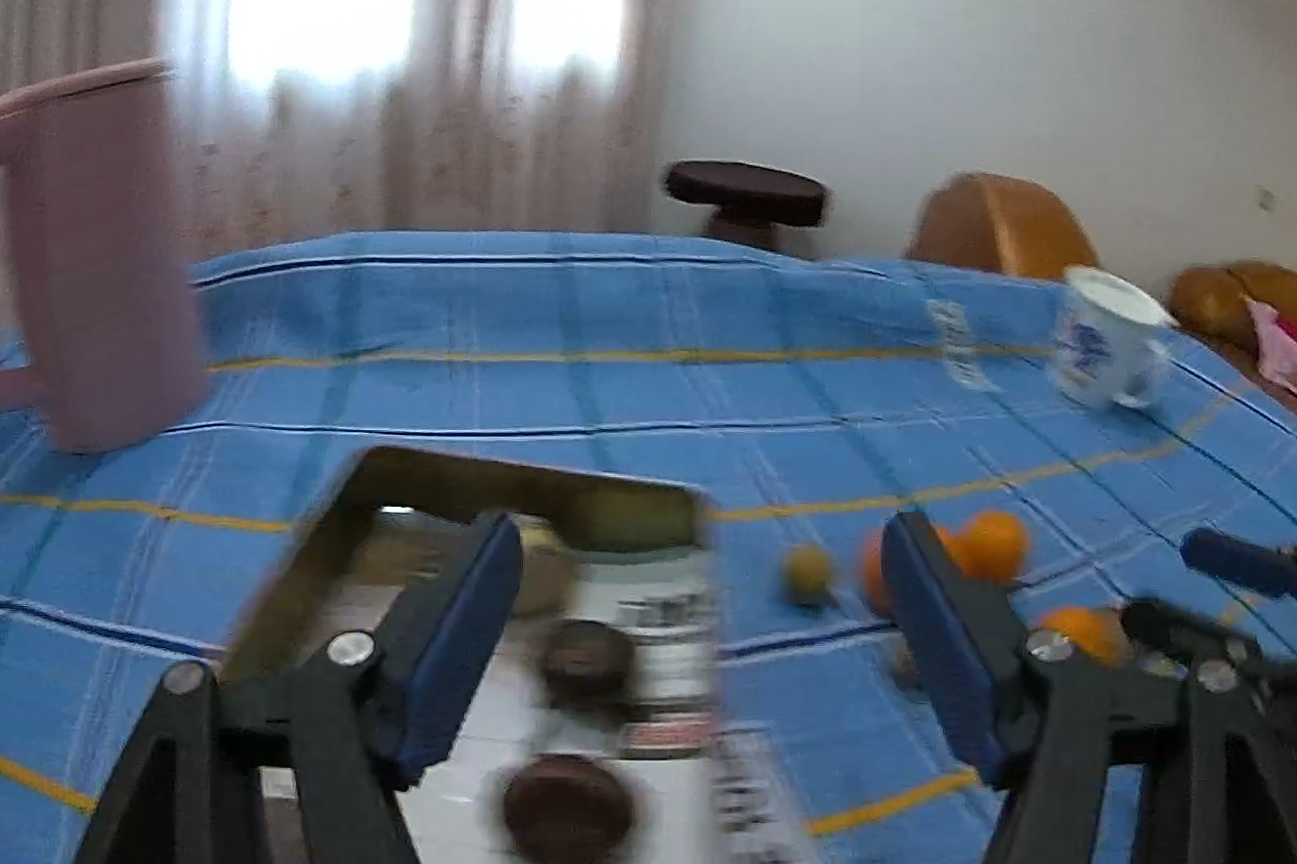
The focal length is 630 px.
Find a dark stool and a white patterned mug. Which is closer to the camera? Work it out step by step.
Dark stool: at (753, 198), depth ≈ 206.6 cm
White patterned mug: at (1112, 355), depth ≈ 43.8 cm
Compare the depths: 43.8 < 206.6
Answer: white patterned mug
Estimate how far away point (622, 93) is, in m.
2.146
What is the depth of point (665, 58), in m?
2.316
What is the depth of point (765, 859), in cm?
14.5
